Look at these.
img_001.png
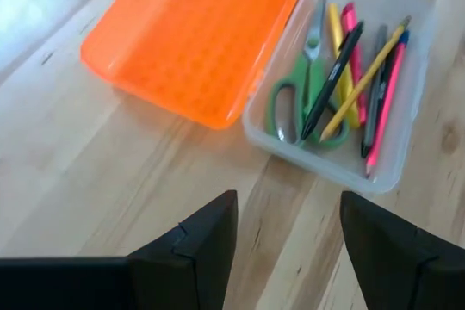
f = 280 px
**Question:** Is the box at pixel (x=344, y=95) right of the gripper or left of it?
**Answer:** right

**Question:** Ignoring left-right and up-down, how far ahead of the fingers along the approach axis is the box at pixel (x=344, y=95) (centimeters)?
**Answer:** 16.6 centimeters

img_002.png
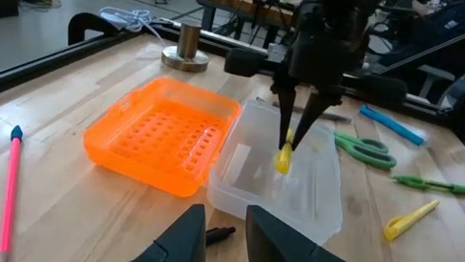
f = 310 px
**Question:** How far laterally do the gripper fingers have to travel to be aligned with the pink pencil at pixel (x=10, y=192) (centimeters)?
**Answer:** left: 17.9 centimeters

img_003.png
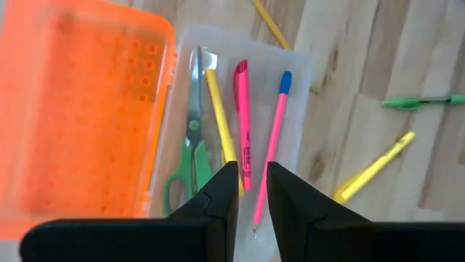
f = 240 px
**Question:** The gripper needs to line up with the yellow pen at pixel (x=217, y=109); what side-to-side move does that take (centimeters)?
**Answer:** left: 2.8 centimeters

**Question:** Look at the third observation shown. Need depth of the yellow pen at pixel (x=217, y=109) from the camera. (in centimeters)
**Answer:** 24.2 centimeters

